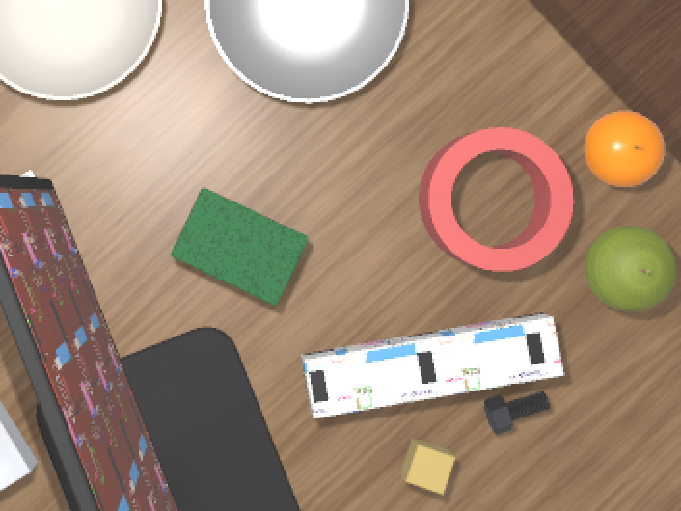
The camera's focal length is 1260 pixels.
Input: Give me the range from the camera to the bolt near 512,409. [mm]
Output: 1027 millimetres
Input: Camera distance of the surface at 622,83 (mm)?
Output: 1727 millimetres
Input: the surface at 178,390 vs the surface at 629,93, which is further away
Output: the surface at 629,93
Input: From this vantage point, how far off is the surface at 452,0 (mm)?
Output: 1026 millimetres
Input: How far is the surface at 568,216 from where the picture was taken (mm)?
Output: 994 millimetres
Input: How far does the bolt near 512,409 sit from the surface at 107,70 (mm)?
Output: 415 millimetres
